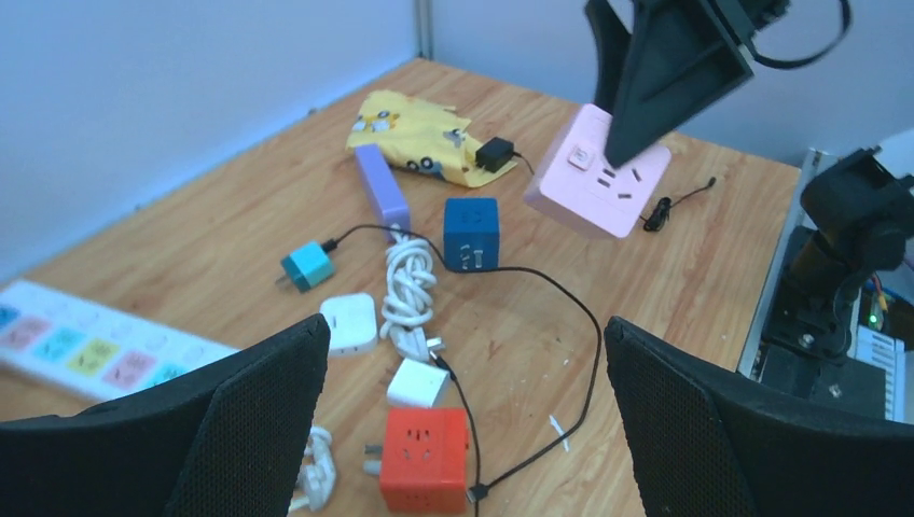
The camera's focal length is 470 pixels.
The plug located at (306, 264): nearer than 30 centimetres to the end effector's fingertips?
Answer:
Nope
